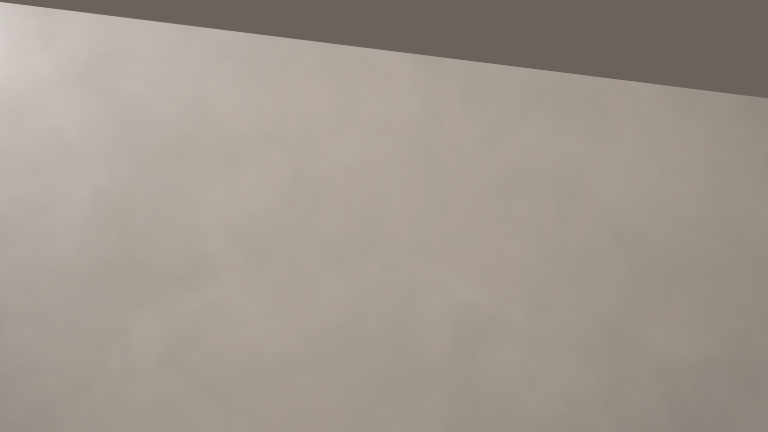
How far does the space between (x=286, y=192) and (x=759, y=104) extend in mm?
1585

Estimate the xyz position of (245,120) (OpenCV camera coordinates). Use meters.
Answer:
(-0.460, -0.317, 2.055)

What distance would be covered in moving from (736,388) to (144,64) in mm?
2202

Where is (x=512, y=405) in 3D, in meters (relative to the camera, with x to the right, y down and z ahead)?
(0.412, 0.607, 1.983)

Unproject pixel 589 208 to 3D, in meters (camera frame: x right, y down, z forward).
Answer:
(0.671, -0.025, 2.023)

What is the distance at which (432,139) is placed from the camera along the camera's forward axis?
2.04 metres

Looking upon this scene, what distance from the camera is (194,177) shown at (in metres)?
2.04

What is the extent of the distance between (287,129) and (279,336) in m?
0.68

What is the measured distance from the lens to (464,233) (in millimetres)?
2022

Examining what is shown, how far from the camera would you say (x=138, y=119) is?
2060mm

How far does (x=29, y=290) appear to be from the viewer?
2025 mm

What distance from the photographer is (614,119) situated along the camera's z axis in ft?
6.70

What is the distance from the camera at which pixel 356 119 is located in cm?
205.2

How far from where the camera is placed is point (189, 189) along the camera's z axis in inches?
80.39

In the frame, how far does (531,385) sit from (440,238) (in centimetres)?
55.3

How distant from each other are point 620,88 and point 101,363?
1922 mm

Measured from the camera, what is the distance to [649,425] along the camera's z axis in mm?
1975

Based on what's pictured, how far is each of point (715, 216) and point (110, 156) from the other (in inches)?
78.61
